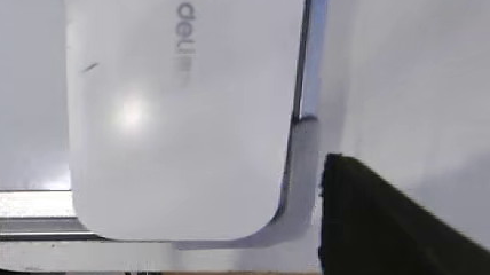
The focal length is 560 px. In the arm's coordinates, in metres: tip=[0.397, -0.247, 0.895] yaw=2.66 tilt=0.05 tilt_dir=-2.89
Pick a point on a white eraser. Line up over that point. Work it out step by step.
White eraser: pixel (189, 28)
Going straight down, the gripper lands at: (150, 122)
Gap right in the picture ≈ 0.010 m
Gap up in the picture ≈ 0.027 m
Picture right, in the arm's axes = (cos(yaw), sin(yaw)) = (cos(2.66), sin(2.66)) = (-0.886, 0.463)
Picture up, in the arm's axes = (-sin(yaw), cos(yaw)) = (-0.463, -0.886)
Move = gap right × picture right + gap up × picture up = 0.010 × (-0.886, 0.463) + 0.027 × (-0.463, -0.886) = (-0.021, -0.019) m
New position = tip + move = (0.397, -0.247) + (-0.021, -0.019) = (0.376, -0.266) m
Length of the move = √((-0.021)² + (-0.019)²) = 0.028 m
Lined up before moving (within 0.02 m)? 0.028 ≥ 0.02, so no
